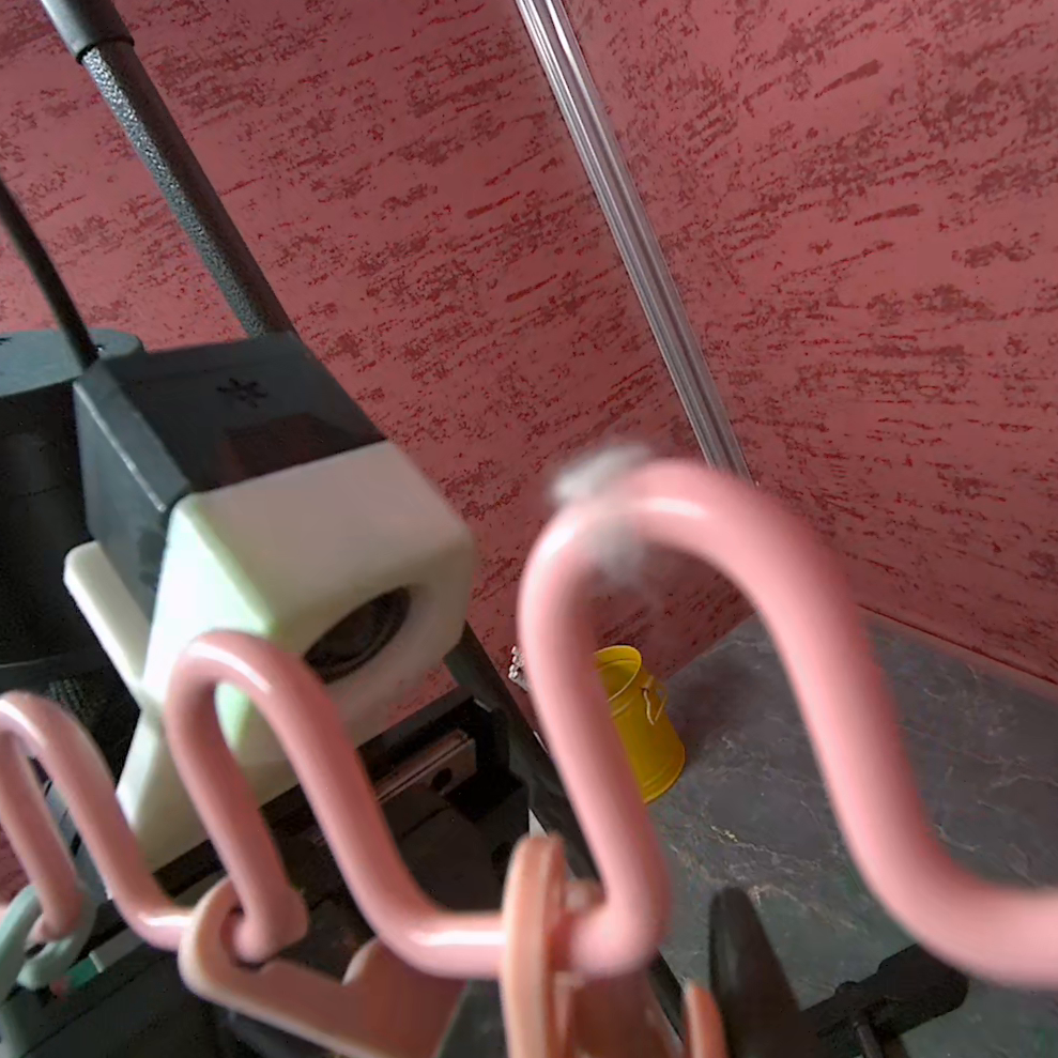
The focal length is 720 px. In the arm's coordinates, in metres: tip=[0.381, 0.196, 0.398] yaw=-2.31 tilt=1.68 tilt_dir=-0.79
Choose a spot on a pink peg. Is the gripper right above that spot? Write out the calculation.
Pink peg: pixel (538, 967)
Going straight down, the gripper lands: below the image
Gap right in the image ≈ 0.004 m
Gap up in the image ≈ -0.028 m (measured in the arm's xy plane; from this camera angle, the point appears above the landing spot)
Image right, in the arm's axes = (cos(yaw), sin(yaw)) = (cos(-2.31), sin(-2.31)) = (-0.674, -0.739)
Image up, in the arm's axes = (-sin(yaw), cos(yaw)) = (0.739, -0.674)
Move = gap right * image right + gap up * image up = 0.004 * (-0.674, -0.739) + (-0.028) * (0.739, -0.674) = (-0.023, 0.016) m
Goal = tip + move = (0.381, 0.196) + (-0.023, 0.016) = (0.358, 0.212) m
Distance to move = sqrt((-0.023)^2 + 0.016^2) = 0.028 m
Lined up (within 0.02 m)? 0.028 >= 0.02, so no
